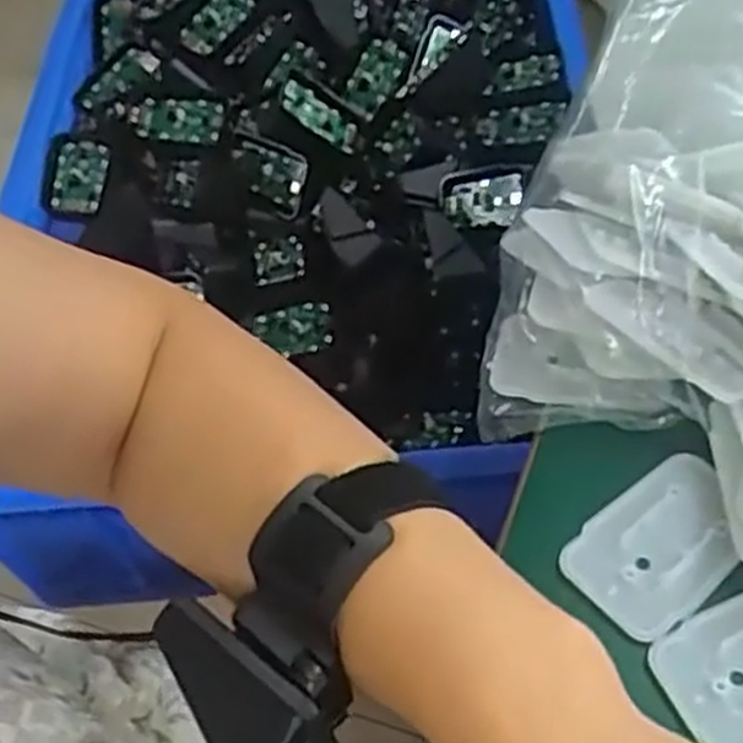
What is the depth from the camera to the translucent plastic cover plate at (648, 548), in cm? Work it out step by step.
Edges: (571, 582), (714, 471)
Physical size across the view: about 6.2 cm
Size in pixels = sqrt((714 - 571)^2 + (582 - 471)^2) = 181 px
Focal length: about 930 px
Depth = focal length * physical size / size in pixels = 930 * 6.2 / 181 = 31.9 cm
